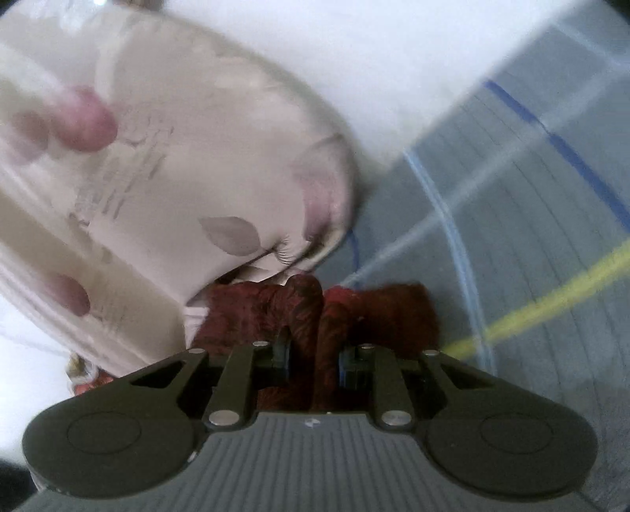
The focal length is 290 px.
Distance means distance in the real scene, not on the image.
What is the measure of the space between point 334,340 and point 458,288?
0.094m

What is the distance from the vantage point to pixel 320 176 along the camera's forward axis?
0.284 m

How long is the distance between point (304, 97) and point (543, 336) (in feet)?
0.831

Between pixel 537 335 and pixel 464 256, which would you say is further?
pixel 464 256

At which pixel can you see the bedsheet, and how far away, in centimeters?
(532, 236), 12.3 centimeters

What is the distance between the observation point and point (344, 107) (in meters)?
0.247

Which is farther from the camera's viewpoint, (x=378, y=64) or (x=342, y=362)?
(x=378, y=64)

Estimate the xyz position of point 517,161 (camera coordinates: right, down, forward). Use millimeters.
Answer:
(129, -66, 143)

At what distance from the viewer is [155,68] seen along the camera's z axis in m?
0.217

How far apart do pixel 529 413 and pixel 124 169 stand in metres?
0.408

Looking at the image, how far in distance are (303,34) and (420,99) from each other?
0.392 feet

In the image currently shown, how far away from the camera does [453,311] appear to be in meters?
0.153

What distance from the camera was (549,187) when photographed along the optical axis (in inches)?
4.69

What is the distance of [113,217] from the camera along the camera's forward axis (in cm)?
30.0

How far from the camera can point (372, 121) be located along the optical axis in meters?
0.252

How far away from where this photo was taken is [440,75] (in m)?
0.200

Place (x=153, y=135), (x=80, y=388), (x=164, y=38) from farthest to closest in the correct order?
1. (x=80, y=388)
2. (x=153, y=135)
3. (x=164, y=38)

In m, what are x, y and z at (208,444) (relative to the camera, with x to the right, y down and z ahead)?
(-0.021, 0.035, 0.048)
